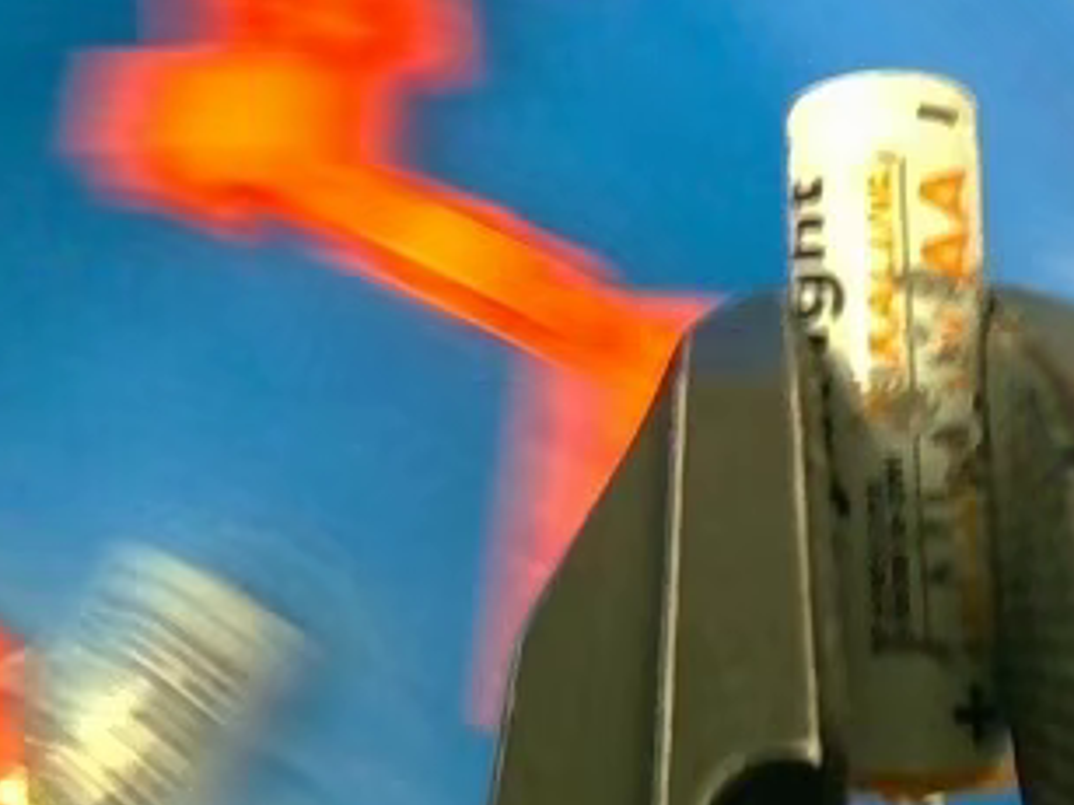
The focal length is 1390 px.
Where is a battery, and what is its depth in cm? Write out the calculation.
Pixel: (886, 176)
Edges: (879, 71), (911, 801)
Apparent size = sqrt((911 - 879)^2 + (801 - 71)^2) = 731 px
Real size ≈ 4.6 cm
Depth = focal length * real size / apparent size = 1390 * 4.6 / 731 = 8.7 cm
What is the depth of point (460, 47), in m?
0.211
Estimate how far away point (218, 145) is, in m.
0.203
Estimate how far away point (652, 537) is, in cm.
7.0
